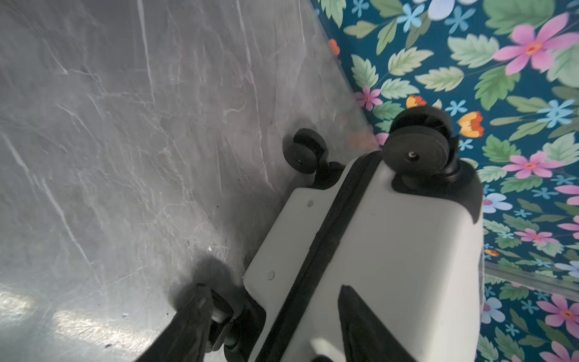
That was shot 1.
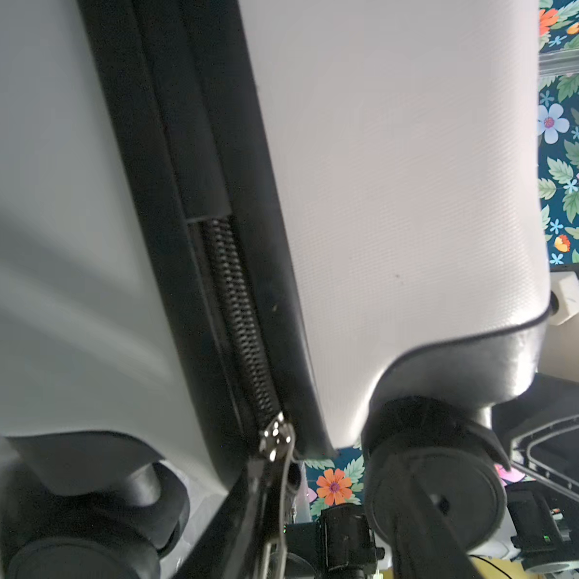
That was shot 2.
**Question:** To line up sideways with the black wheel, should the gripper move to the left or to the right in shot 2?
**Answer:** left

